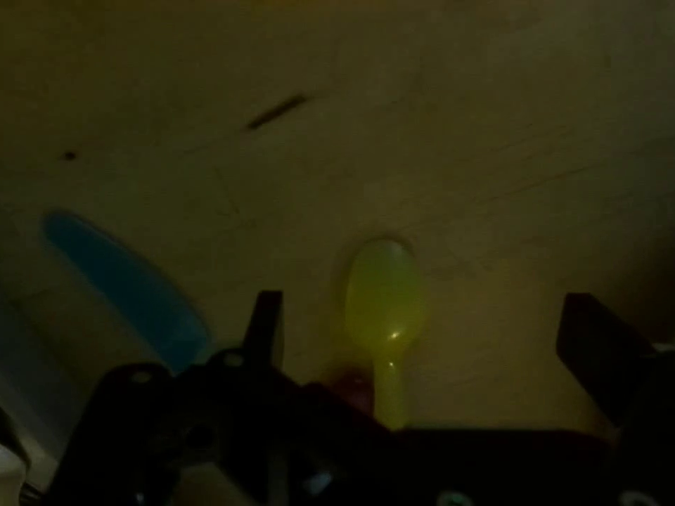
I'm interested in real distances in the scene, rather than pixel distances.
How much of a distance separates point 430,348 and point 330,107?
0.115 metres

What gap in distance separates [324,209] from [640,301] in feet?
0.480

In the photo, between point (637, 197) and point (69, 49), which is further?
point (637, 197)

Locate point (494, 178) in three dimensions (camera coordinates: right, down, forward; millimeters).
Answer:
(56, -27, 187)

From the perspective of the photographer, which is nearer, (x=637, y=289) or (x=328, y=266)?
(x=328, y=266)

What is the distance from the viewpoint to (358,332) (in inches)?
8.28

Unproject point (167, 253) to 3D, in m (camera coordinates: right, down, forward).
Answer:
(-0.061, 0.000, 0.185)

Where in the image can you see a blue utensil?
[125,284]

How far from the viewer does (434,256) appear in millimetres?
201

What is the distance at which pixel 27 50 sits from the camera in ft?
0.474

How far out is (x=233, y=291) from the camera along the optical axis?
0.197 metres

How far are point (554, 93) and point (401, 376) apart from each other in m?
0.129

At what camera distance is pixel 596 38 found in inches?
6.51

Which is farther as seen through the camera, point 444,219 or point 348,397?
point 348,397

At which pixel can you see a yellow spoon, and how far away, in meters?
(385, 303), 0.203 meters

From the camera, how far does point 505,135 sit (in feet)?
0.587

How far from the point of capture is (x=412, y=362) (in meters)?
0.229

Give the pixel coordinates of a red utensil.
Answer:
(353, 391)

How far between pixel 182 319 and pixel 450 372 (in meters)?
0.120

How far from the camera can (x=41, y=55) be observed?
0.478ft
